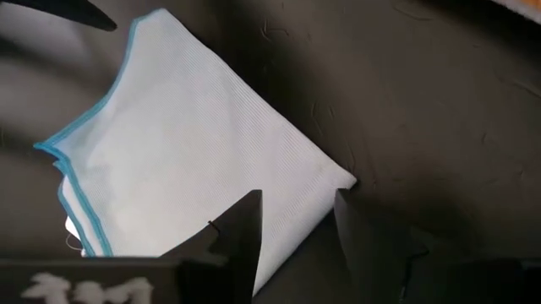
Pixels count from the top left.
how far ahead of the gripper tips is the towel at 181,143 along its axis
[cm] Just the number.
9
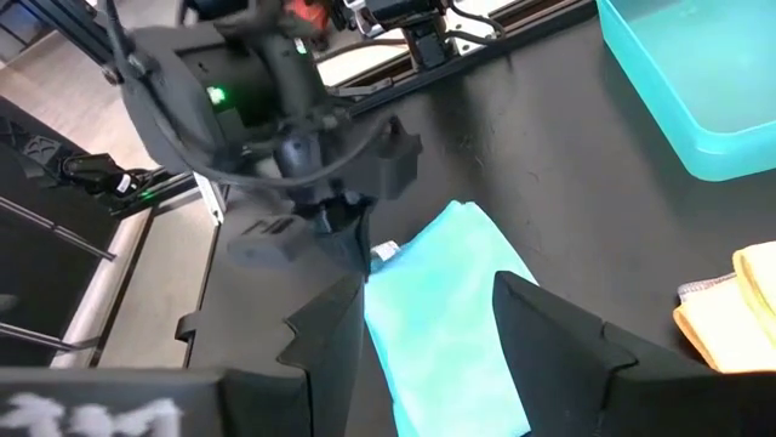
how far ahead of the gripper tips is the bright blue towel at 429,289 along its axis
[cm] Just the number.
23
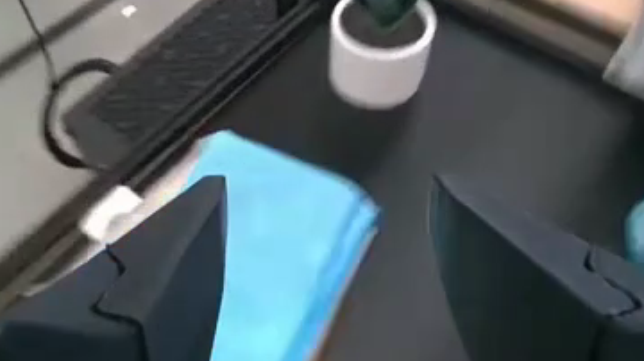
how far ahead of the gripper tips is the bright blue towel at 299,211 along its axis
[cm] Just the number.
31
